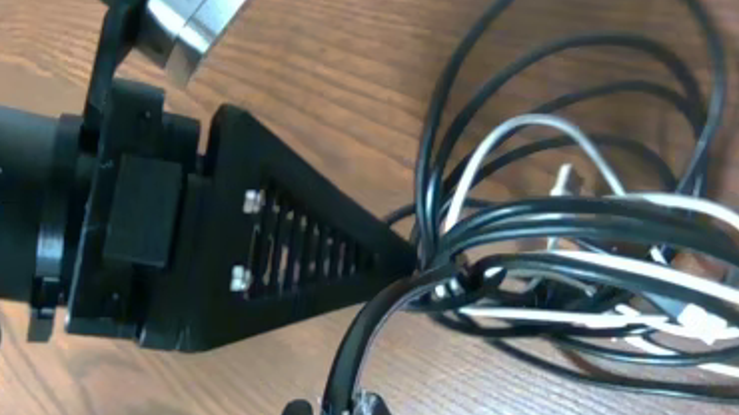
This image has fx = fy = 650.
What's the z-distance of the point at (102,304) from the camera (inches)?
6.2 in or so.
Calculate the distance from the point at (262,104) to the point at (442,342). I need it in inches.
It comes to 8.2 in.
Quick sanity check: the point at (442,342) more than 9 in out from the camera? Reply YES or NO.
YES
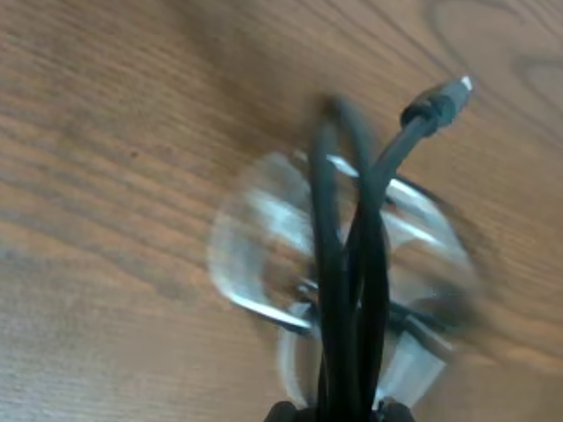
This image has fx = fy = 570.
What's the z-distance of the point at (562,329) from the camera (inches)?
19.1 in or so.
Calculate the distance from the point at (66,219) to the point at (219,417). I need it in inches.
It comes to 5.6 in.
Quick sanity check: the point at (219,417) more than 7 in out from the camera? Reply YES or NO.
YES
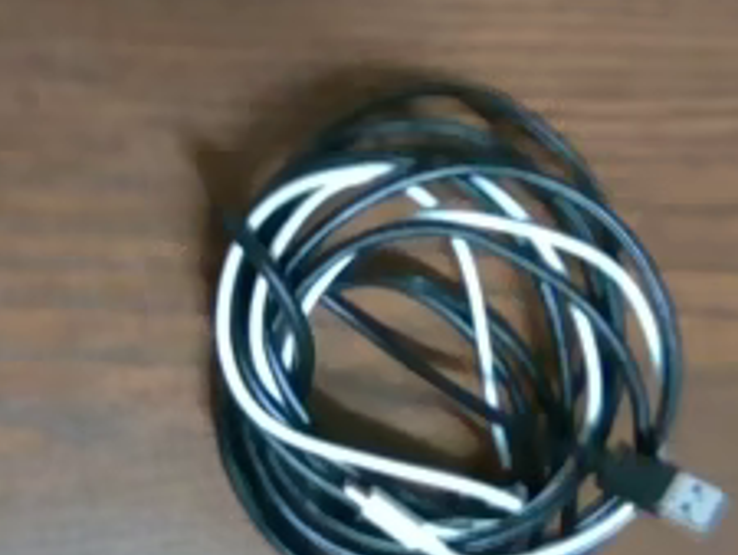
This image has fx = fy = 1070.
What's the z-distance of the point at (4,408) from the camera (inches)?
10.9 in or so.
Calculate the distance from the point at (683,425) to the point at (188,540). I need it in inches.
It comes to 6.4 in.
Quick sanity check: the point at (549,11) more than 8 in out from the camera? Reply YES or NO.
YES
